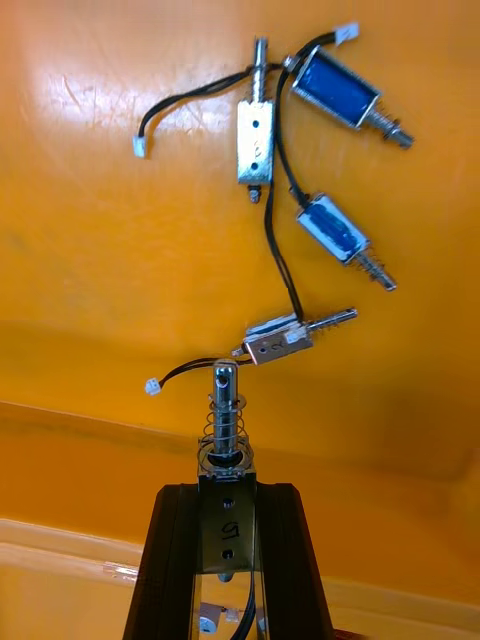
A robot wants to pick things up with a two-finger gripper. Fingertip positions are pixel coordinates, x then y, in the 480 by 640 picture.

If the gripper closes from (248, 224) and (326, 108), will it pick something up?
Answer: No

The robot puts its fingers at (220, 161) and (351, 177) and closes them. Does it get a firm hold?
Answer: Yes

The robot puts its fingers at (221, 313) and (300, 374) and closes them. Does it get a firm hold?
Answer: Yes

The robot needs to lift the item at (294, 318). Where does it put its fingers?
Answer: [[230, 259], [342, 366]]

